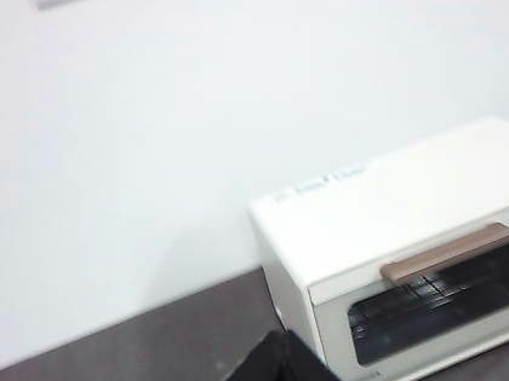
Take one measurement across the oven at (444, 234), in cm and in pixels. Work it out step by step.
True size ≈ 26.2 cm
Edges: (412, 146), (486, 349)
Apparent size = √((486 - 412)² + (349 - 146)²) = 216 px
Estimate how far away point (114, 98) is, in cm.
74.3
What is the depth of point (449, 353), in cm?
62.0
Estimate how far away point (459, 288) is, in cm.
59.2
